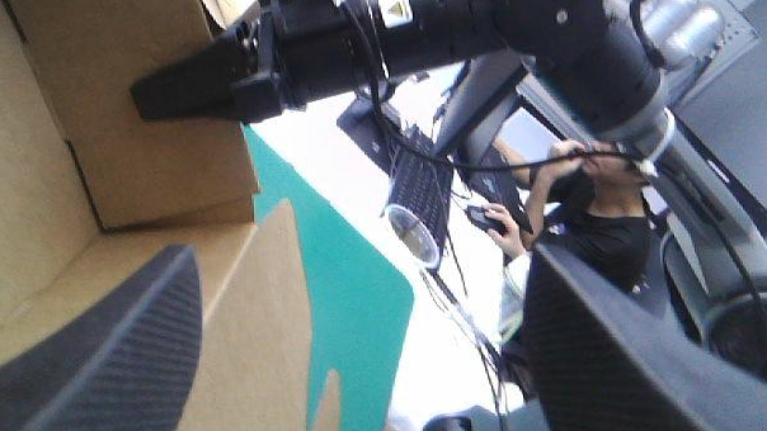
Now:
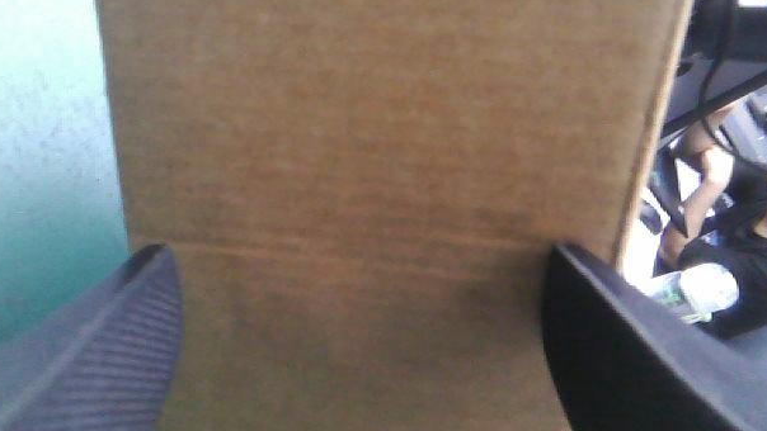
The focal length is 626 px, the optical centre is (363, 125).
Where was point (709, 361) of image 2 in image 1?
on the gripper
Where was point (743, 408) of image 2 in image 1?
on the gripper
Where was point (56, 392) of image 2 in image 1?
on the gripper
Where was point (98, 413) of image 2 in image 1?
on the gripper
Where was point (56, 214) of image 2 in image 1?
out of view
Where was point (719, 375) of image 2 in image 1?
on the gripper
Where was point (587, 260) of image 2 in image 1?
on the gripper
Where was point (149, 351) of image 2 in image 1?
on the gripper
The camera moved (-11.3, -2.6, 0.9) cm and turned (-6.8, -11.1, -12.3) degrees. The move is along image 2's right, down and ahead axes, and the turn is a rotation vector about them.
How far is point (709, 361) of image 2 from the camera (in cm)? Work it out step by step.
Same point in image 1: it moves with the camera, so can't triangulate
Depth: about 7.8 cm
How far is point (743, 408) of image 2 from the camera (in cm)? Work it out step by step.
Same point in image 1: it moves with the camera, so can't triangulate
Depth: about 6.8 cm
